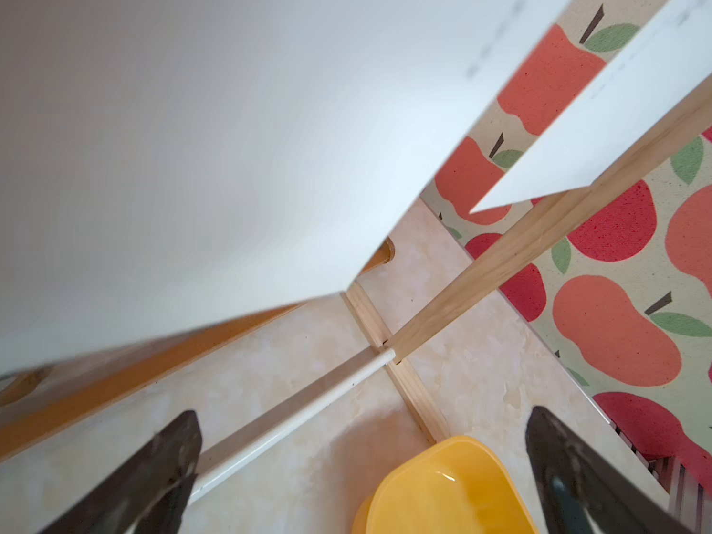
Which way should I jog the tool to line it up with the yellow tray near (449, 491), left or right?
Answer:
right
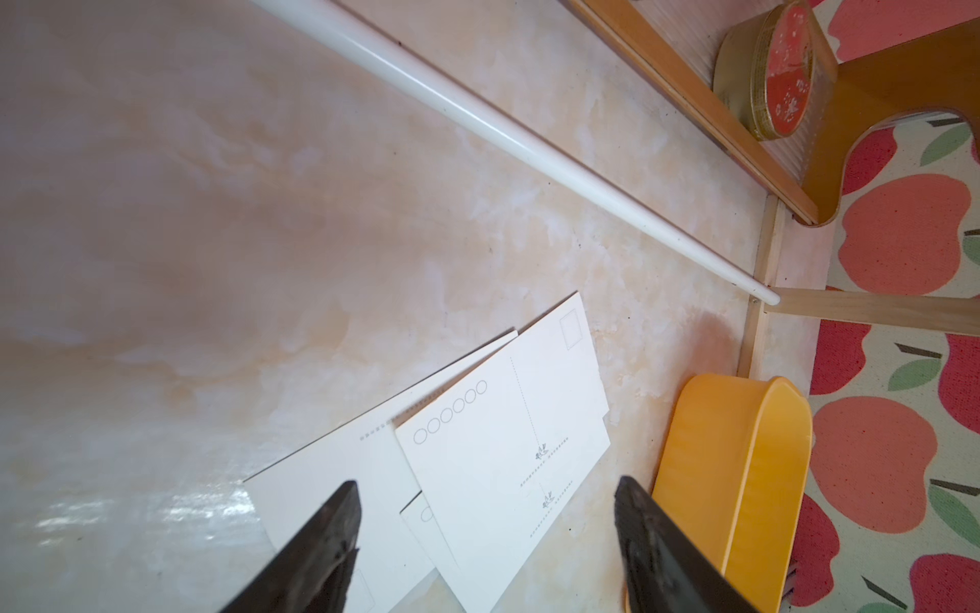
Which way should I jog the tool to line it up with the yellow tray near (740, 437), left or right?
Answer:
right
